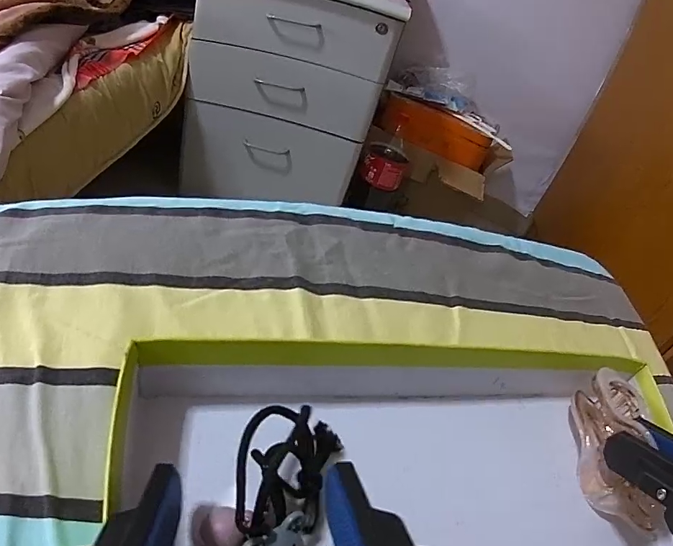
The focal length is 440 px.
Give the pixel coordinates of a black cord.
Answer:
(287, 449)

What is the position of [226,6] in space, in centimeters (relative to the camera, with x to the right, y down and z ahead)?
(-17.7, -52.5, 72.3)

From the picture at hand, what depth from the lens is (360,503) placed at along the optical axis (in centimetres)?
9.0

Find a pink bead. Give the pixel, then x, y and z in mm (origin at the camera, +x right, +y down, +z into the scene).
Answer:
(215, 532), at (-33, 75, 109)

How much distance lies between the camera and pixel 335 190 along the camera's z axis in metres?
0.986

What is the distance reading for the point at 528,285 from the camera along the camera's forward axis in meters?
0.285

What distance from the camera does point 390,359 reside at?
16.1 centimetres

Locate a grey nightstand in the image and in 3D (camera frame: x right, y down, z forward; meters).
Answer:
(294, 83), at (-0.067, -0.382, 0.826)

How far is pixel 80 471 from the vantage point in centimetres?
11.7

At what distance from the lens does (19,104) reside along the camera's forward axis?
0.435 metres

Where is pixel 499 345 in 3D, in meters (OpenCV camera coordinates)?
(0.091, 0.036, 0.232)

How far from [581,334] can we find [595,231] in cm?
87.0

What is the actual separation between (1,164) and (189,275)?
0.395 m

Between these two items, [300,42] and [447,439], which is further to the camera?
[300,42]

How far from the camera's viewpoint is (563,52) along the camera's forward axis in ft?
3.510

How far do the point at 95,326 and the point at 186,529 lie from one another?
91 millimetres

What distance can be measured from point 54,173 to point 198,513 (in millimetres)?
607

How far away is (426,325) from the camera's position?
0.728 feet

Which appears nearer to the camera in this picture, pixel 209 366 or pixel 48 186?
pixel 209 366

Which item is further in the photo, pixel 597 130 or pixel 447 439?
pixel 597 130
